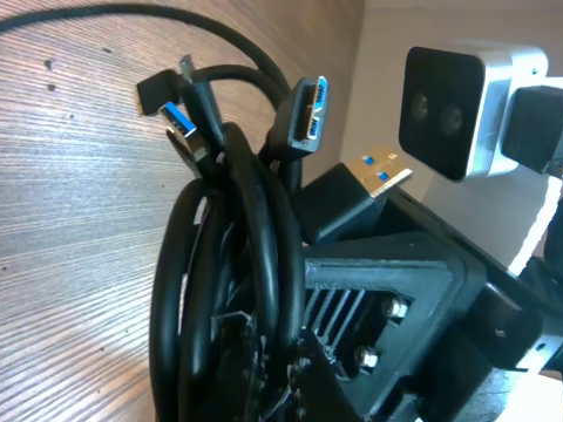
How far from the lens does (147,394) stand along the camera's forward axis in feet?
1.31

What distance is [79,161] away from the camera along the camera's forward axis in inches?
10.61

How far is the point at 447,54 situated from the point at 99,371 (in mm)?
352

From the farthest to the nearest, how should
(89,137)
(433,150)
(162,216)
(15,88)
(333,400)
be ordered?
1. (162,216)
2. (89,137)
3. (15,88)
4. (433,150)
5. (333,400)

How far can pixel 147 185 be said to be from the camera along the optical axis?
33.9cm

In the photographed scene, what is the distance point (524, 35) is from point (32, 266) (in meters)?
0.94

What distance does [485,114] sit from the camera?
0.384 feet

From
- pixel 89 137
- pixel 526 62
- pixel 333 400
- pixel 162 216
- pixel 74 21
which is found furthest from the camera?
pixel 162 216

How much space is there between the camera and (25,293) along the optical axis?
9.87 inches

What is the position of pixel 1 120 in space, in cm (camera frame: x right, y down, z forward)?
(-16.1, -5.2, 21.6)

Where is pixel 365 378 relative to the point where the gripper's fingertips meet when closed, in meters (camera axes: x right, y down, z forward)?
(0.029, 0.020, 0.028)

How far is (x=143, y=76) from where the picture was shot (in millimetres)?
310

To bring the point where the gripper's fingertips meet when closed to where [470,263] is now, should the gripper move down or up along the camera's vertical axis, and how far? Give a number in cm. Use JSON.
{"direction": "up", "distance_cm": 1.8}

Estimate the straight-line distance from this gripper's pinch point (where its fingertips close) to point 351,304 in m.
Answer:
0.03

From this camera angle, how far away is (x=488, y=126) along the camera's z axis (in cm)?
11.8

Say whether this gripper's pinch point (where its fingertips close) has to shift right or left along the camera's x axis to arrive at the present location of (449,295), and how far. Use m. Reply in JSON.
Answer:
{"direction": "right", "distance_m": 0.051}

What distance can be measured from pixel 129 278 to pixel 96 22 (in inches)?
8.18

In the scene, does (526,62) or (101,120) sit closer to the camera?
(526,62)

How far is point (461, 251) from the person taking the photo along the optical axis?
0.12m

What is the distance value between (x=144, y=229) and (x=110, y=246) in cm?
4.1

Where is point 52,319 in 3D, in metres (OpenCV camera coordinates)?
(-0.167, 0.079, 0.274)

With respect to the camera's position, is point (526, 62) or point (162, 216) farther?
point (162, 216)

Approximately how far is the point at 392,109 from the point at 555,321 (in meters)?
0.84

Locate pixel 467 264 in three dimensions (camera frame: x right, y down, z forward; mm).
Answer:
(55, 16, 113)

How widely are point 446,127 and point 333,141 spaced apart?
0.74m

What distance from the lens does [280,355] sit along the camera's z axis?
8.5 centimetres
